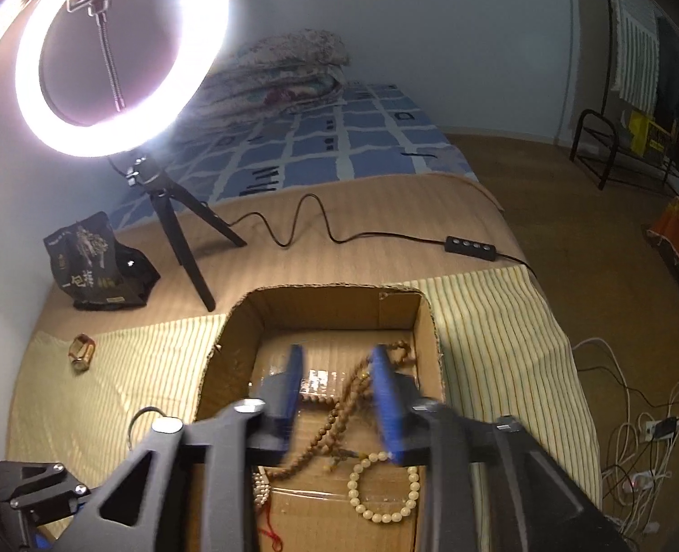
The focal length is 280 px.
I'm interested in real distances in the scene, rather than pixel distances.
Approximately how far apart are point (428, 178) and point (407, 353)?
0.329 m

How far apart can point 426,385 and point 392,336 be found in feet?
0.218

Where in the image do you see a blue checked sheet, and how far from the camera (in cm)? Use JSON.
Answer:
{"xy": [344, 138], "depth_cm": 64.5}

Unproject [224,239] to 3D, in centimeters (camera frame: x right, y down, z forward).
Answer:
(-17.9, -5.8, 40.9)

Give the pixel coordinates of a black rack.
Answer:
(616, 152)

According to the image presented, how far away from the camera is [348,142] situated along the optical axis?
62.0 centimetres

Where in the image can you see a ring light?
(117, 61)

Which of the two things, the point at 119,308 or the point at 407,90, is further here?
the point at 407,90

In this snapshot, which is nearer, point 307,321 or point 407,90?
point 307,321

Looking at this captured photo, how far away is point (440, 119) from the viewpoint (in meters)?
1.296

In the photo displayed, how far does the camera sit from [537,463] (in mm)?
43

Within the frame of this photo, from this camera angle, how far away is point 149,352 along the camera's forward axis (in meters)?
0.279

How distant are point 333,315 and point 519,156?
1472 mm

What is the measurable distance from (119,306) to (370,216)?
0.414m

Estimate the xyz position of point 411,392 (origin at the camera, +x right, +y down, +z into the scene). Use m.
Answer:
(0.023, 0.037, 0.081)

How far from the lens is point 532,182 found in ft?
3.209

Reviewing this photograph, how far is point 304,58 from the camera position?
0.691m

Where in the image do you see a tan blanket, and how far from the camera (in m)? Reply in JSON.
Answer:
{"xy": [367, 215], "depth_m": 0.393}

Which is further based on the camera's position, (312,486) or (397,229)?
(397,229)

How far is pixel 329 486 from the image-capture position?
0.570 feet

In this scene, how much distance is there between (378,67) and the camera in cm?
109.2
